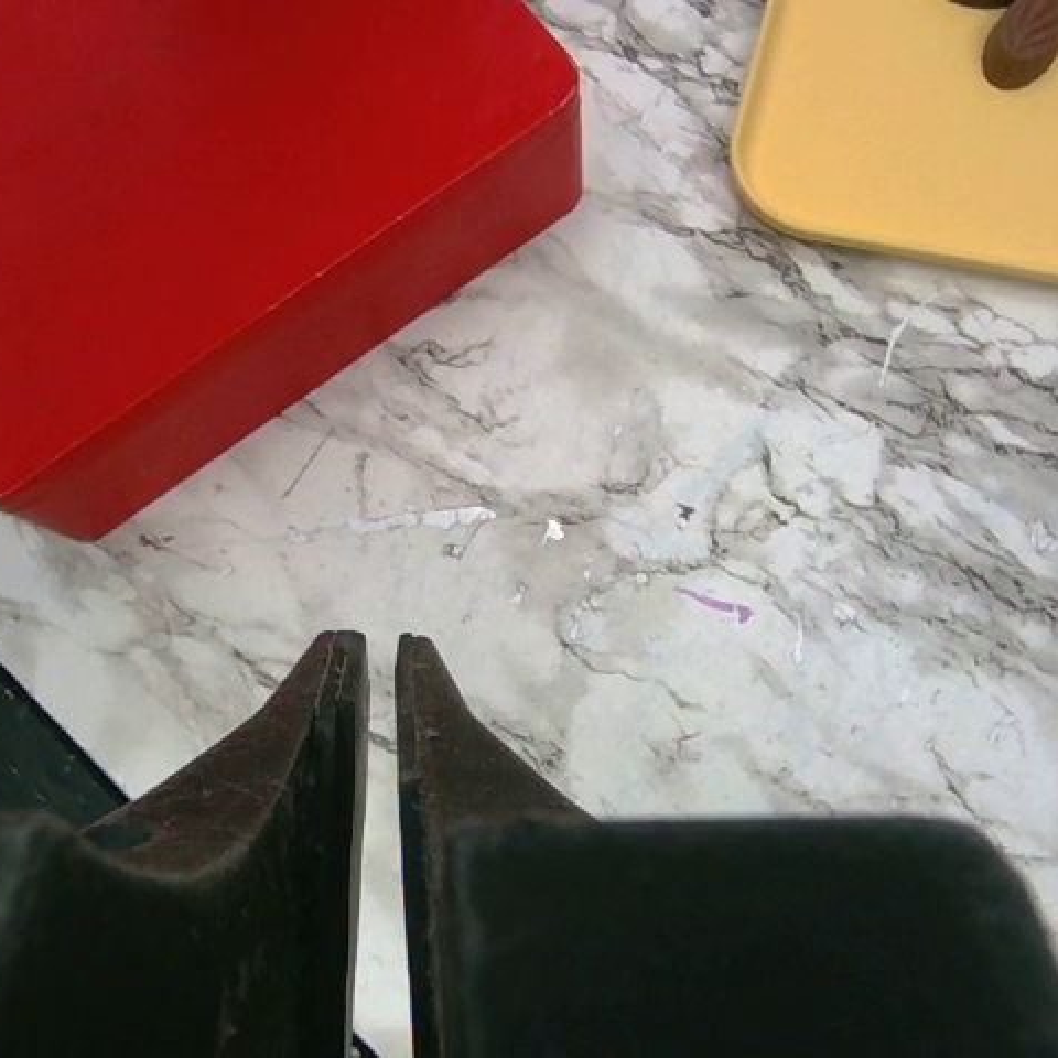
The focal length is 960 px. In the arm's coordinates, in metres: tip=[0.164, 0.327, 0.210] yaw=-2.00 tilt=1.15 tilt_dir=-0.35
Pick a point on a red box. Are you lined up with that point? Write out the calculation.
Red box: pixel (157, 197)
Going straight down, the gripper lands at: (504, 733)
Gap right in the image ≈ -0.105 m
Gap up in the image ≈ 0.177 m
Image right, in the arm's axes = (cos(yaw), sin(yaw)) = (cos(-2.00), sin(-2.00)) = (-0.416, -0.909)
Image up, in the arm's axes = (-sin(yaw), cos(yaw)) = (0.909, -0.416)
Move = gap right * image right + gap up * image up = -0.105 * (-0.416, -0.909) + 0.177 * (0.909, -0.416) = (0.205, 0.022) m
New position = tip + move = (0.164, 0.327) + (0.205, 0.022) = (0.369, 0.349) m
Distance to move = sqrt(0.205^2 + 0.022^2) = 0.206 m
Lined up (within 0.02 m)? 0.206 >= 0.02, so no
